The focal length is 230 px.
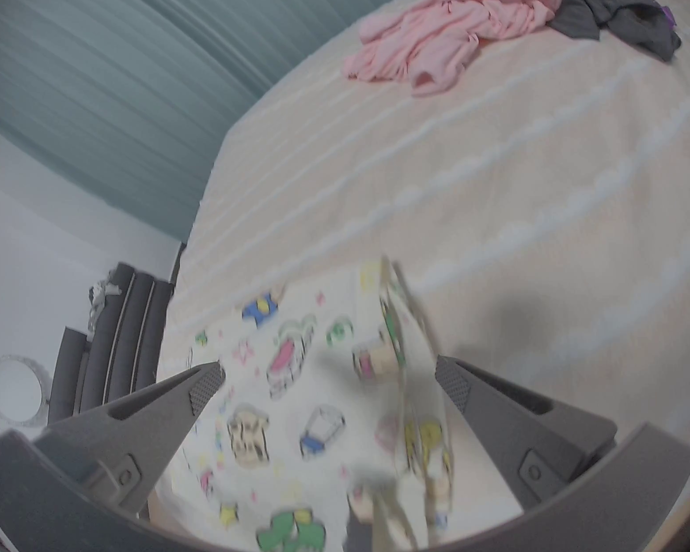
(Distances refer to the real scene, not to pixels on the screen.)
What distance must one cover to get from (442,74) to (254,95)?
141.5 cm

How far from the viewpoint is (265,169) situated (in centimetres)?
40.3

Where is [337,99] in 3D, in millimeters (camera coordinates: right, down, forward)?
(-7, -329, 354)

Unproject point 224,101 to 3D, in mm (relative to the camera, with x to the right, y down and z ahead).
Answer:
(-742, -1083, 1057)

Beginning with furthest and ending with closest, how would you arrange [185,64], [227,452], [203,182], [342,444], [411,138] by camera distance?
[203,182] > [185,64] > [411,138] > [227,452] > [342,444]

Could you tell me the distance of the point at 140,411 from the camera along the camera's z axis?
0.041 m

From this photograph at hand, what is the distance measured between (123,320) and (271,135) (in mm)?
1702

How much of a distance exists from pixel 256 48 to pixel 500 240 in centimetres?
153.3

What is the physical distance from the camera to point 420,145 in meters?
0.204

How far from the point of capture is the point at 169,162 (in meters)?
1.277

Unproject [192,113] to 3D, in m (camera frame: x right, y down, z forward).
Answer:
(-0.972, -1.038, 1.053)

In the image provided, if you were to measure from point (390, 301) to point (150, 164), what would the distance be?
6.609ft

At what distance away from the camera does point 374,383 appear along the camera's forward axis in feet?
0.423

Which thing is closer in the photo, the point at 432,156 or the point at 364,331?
the point at 364,331

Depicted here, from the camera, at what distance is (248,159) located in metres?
0.503

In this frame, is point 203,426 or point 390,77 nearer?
point 203,426

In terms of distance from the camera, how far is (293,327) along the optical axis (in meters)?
0.172

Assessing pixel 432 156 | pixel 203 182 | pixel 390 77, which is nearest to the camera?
pixel 432 156

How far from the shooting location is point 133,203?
54.88 inches

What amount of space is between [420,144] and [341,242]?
0.129 m

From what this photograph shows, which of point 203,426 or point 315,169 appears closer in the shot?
point 203,426

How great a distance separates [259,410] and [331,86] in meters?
0.570

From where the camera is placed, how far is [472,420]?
0.072 m
